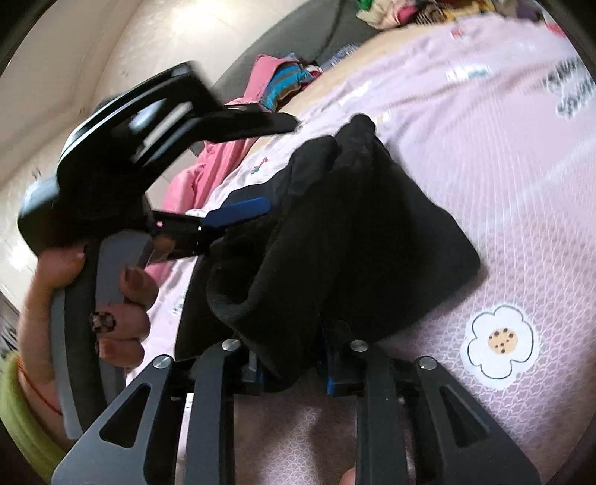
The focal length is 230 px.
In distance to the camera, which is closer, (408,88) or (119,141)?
(119,141)

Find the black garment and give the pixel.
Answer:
(354, 231)

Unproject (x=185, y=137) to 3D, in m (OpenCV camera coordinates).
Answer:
(-0.055, -0.053, 0.095)

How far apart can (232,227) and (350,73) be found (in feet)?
2.838

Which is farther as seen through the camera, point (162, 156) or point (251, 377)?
point (162, 156)

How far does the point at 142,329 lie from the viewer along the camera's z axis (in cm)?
8.8

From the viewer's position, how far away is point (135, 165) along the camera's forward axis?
0.299 ft

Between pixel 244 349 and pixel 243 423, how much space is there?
0.107 meters

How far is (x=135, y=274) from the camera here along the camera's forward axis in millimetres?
88

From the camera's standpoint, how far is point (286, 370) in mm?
79

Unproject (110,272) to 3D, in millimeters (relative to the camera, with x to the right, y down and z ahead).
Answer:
(-91, 14, 85)

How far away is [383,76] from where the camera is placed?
1.143 ft

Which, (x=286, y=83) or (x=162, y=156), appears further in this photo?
(x=286, y=83)

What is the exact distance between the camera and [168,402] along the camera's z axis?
0.048 m

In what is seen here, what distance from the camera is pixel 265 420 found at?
119 mm

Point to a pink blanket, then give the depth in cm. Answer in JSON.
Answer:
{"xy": [209, 164], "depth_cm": 104.3}

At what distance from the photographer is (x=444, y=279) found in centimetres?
9.1

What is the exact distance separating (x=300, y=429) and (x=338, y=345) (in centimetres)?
7.3

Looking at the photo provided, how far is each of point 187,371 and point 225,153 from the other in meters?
1.106
